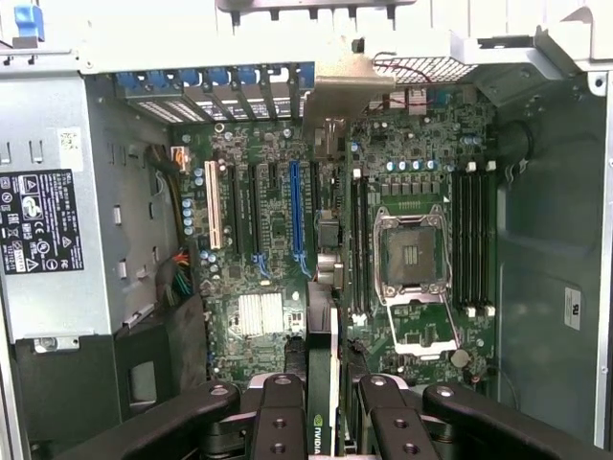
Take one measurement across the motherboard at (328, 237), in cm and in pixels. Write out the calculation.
True size ≈ 31.9 cm
Edge pixels: (186, 239), (495, 235)
Apparent size = √((495 − 186)² + (239 − 235)²) = 309 px
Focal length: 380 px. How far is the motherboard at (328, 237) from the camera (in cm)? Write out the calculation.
Depth = focal length × true size ÷ apparent size = 380 × 31.9 ÷ 309 = 39.2 cm
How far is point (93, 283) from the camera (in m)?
0.240
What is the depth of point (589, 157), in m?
0.258
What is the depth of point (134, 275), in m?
0.284
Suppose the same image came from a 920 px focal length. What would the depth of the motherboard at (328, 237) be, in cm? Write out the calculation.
Depth = focal length × true size ÷ apparent size = 920 × 31.9 ÷ 309 = 95.0 cm
